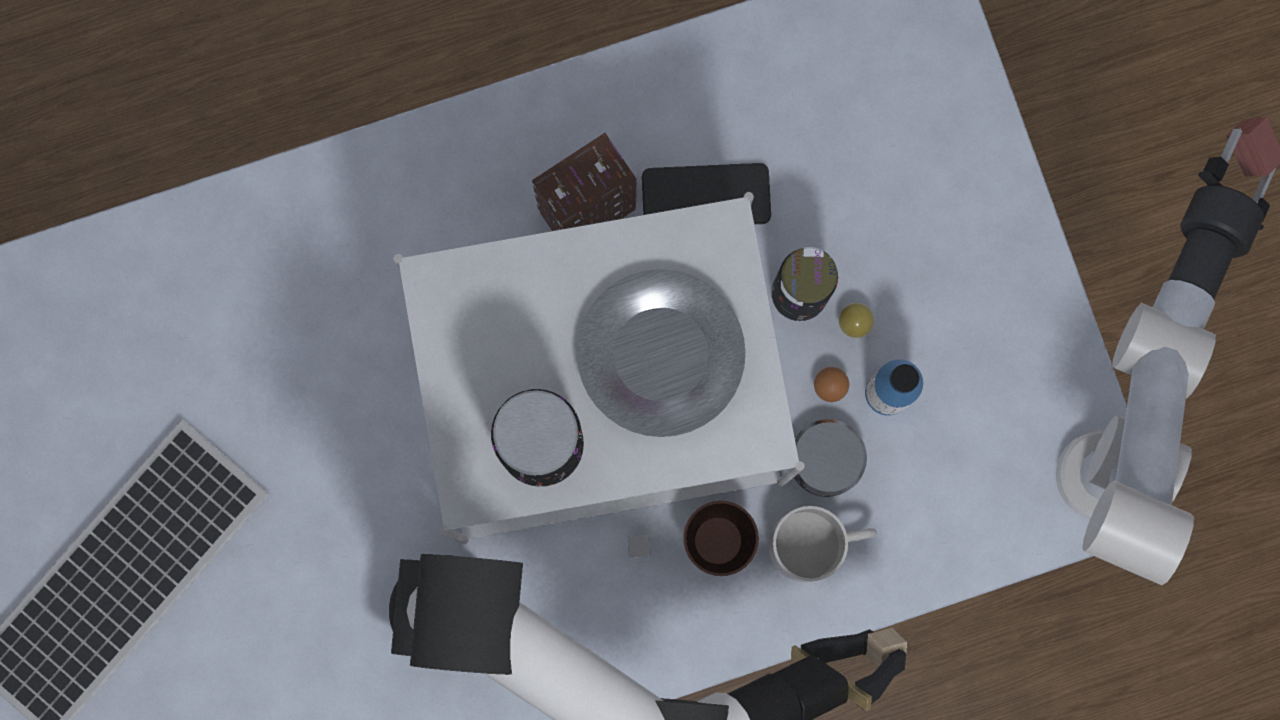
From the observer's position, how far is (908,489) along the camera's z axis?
2.437 metres

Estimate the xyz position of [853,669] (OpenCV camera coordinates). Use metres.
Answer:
(0.329, 0.477, 3.346)

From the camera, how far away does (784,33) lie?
249.7 centimetres

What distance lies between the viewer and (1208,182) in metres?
2.323

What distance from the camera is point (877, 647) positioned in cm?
219.0

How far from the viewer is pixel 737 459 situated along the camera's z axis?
2.164 m

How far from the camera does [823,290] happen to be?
7.605 feet

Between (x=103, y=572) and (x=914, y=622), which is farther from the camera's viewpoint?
(x=914, y=622)

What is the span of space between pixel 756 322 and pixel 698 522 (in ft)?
1.030

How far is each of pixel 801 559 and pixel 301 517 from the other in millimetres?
561

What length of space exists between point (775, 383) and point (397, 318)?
503 millimetres

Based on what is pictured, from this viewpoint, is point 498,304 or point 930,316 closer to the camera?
point 498,304

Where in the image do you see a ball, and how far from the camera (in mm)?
[856, 320], 2419 mm

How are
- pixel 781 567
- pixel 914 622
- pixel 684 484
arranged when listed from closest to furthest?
1. pixel 684 484
2. pixel 781 567
3. pixel 914 622

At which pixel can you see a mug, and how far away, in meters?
(811,544), 2.425 meters

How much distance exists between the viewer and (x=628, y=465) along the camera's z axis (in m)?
2.163

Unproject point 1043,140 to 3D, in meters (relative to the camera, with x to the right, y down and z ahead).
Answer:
(0.641, -0.349, 3.446)

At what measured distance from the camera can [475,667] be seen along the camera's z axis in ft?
6.261

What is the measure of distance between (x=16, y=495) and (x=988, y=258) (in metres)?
1.128
